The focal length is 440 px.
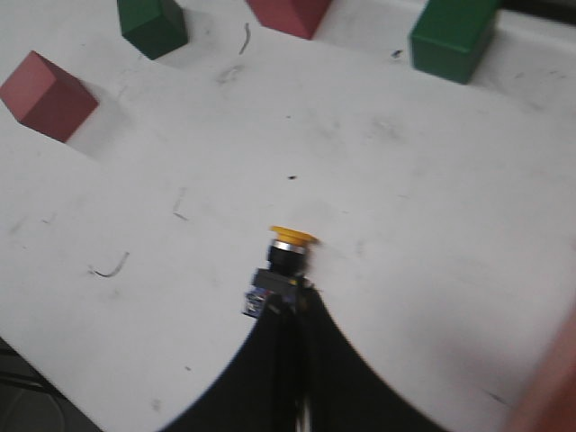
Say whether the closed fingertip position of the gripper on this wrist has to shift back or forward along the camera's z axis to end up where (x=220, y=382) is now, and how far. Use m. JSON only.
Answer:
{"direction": "back", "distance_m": 0.041}

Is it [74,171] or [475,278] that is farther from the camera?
[74,171]

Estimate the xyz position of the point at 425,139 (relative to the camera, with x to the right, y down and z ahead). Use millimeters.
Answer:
(115, -55, 365)

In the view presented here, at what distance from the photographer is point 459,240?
13.34 inches

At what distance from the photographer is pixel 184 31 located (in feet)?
1.54

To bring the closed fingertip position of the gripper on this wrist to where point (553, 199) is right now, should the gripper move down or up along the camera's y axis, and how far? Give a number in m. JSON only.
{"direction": "up", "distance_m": 0.036}

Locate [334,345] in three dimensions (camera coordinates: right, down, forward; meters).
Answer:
(0.009, 0.027, 0.086)

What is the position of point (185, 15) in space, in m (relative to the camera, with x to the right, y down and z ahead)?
(-0.107, -0.205, 0.482)

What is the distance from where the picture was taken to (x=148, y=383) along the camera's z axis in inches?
15.81

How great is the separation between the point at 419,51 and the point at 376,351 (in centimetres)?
23.5

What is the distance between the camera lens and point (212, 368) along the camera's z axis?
385 millimetres

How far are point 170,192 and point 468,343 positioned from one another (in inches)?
11.60

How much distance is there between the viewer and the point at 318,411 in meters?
0.07

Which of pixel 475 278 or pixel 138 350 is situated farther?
pixel 138 350

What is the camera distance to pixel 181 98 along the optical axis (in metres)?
0.46

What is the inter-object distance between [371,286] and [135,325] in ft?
0.74

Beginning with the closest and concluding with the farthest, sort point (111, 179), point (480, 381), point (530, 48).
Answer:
1. point (480, 381)
2. point (530, 48)
3. point (111, 179)

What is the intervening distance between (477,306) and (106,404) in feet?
1.10

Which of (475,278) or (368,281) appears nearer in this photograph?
(475,278)

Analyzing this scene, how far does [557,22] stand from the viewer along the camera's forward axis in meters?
0.35

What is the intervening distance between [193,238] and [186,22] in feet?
0.77

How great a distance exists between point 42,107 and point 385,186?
35.2 cm

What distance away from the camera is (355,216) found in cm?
37.1

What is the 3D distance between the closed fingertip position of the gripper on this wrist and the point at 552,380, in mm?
204

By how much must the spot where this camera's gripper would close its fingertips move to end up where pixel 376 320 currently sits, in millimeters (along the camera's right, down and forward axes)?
(69, 58, 231)

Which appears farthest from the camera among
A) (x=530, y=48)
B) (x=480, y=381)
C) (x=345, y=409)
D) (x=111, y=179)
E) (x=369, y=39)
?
(x=111, y=179)

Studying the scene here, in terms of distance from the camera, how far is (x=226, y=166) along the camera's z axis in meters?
0.42
